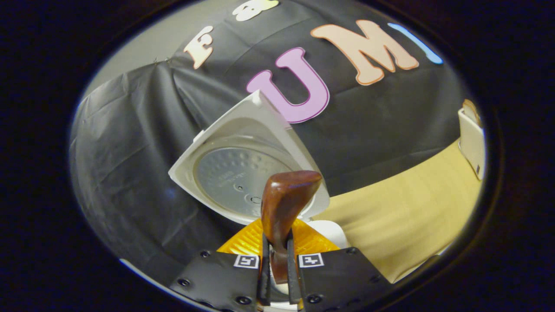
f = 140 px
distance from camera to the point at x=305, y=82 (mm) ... 398
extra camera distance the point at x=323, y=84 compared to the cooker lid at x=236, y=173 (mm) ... 198
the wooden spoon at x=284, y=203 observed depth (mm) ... 75
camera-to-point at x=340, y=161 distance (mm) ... 502
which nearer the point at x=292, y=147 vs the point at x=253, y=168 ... point at x=292, y=147
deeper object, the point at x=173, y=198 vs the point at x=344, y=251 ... point at x=173, y=198
